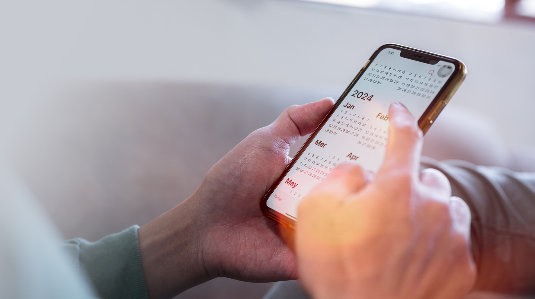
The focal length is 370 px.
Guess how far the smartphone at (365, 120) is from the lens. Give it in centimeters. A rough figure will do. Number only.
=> 26
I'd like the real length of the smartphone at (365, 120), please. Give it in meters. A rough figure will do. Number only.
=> 0.16
